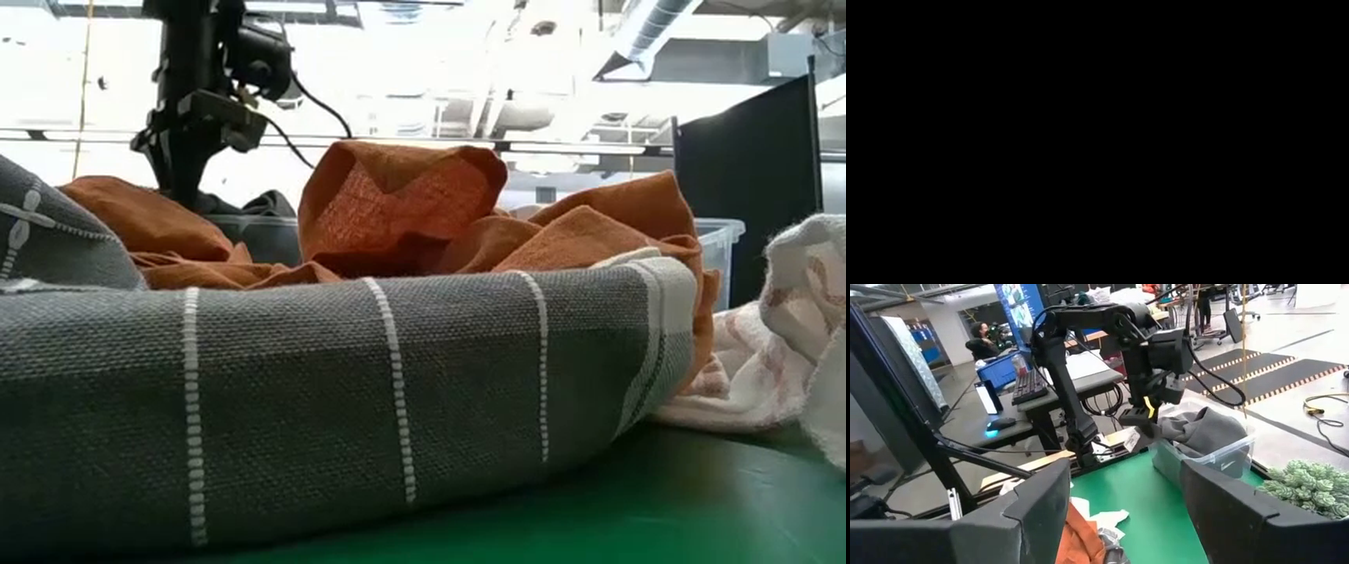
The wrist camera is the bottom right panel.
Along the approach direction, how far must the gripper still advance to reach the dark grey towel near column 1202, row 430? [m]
0.381 m

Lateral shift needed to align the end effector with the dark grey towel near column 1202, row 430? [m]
0.193 m right

